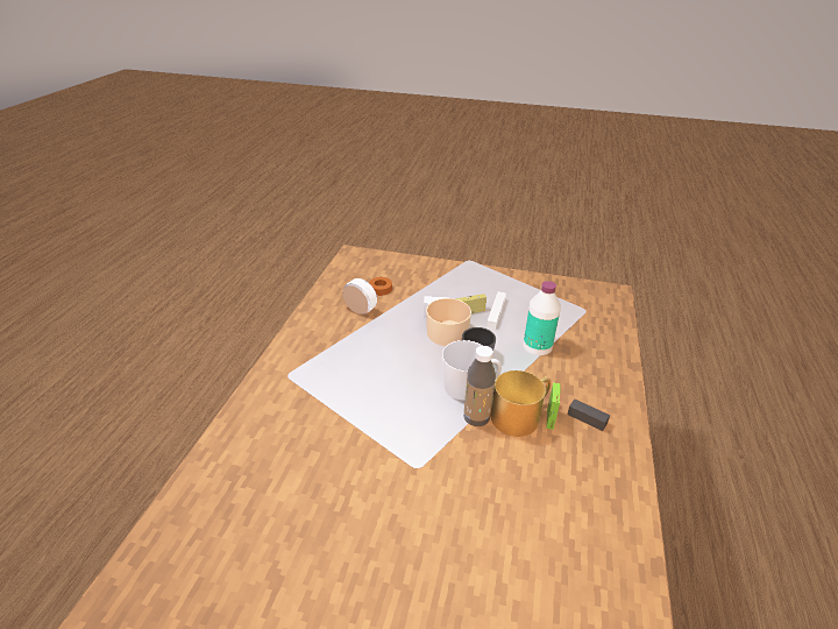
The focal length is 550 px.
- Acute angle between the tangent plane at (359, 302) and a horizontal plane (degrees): 90
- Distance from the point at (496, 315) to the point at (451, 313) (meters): 0.109
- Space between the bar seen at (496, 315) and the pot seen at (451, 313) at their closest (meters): 0.048
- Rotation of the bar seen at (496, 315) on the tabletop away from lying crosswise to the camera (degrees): 73
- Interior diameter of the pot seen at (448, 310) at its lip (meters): 0.099
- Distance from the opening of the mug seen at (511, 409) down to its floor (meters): 0.082
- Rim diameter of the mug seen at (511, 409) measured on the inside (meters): 0.091
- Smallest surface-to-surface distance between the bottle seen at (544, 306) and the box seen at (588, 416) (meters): 0.162
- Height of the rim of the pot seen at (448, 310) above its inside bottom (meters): 0.061
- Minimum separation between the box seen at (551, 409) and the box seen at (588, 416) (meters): 0.025
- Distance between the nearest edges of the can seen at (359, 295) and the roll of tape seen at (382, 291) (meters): 0.059
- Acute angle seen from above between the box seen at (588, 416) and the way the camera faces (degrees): 55
